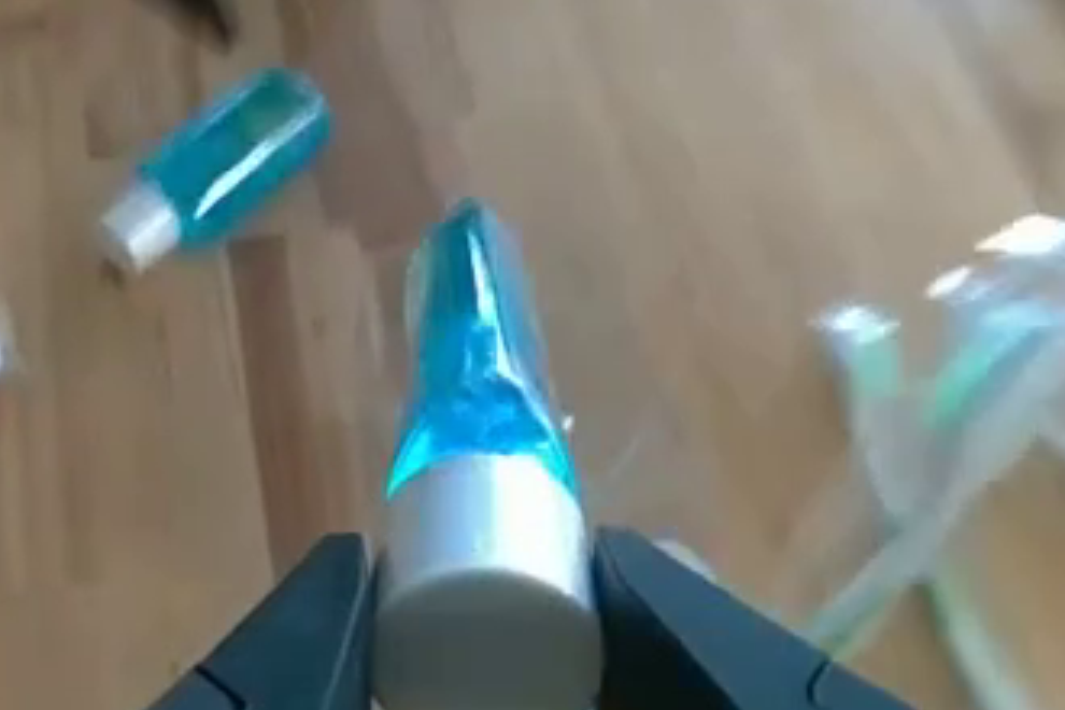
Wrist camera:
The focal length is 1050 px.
[request] State which way the blue bottle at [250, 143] must move sideways for it to be horizontally centred in the photo.
[reply] right
[request] Is the blue bottle too wide for fingers limited to a 1cm opening? Answer yes or no.
[reply] yes
